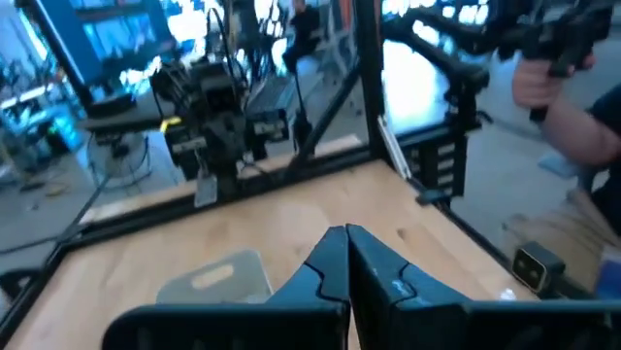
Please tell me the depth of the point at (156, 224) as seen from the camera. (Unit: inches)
27.2 in
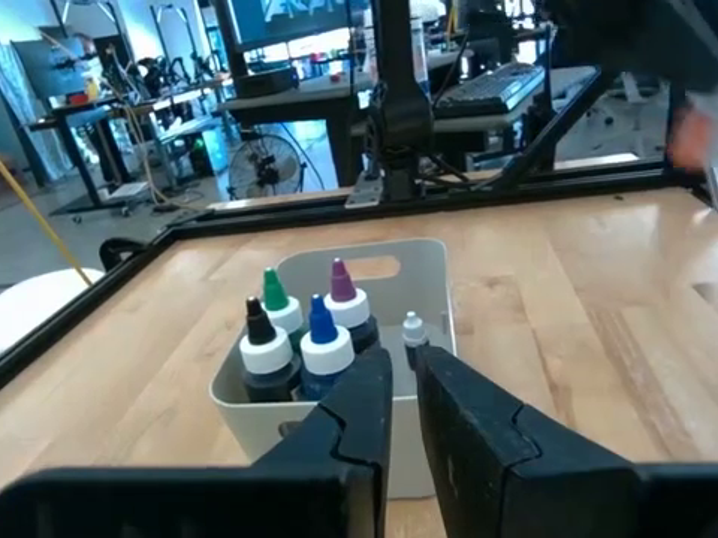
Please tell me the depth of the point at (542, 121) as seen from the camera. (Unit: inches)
28.1 in
